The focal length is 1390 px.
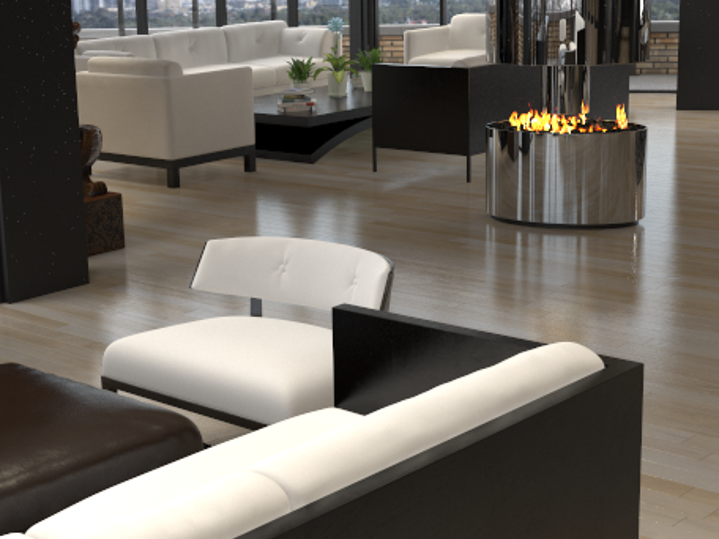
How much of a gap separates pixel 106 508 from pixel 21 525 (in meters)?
0.44

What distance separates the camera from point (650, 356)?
18.1 feet

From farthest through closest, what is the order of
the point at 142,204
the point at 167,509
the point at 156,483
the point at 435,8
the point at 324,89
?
the point at 435,8 > the point at 324,89 > the point at 142,204 > the point at 156,483 > the point at 167,509

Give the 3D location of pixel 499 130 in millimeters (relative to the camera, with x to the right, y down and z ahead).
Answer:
(766, -776, 7874)

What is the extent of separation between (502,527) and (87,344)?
3441 mm

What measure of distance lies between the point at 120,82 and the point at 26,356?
4.19 m

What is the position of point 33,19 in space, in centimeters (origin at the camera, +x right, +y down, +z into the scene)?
(-150, -116, 631)

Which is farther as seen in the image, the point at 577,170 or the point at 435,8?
the point at 435,8

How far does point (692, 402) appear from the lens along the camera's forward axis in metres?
4.99

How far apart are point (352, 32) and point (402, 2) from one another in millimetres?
588

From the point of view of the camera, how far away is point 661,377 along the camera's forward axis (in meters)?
5.26

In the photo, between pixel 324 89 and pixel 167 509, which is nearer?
pixel 167 509

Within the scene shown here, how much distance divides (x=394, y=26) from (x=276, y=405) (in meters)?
10.9

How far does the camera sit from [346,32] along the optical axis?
562 inches

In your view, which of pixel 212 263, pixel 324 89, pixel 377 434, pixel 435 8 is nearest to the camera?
pixel 377 434

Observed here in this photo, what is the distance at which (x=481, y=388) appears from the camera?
2661mm

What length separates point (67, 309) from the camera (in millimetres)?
6309

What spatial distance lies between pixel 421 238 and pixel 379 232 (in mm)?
293

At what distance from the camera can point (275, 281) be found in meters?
4.55

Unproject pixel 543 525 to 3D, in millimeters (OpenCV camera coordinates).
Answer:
(350, 494, 2739)

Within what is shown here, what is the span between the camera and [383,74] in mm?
9532

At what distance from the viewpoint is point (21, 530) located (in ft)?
10.4

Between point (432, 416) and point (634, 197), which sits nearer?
point (432, 416)
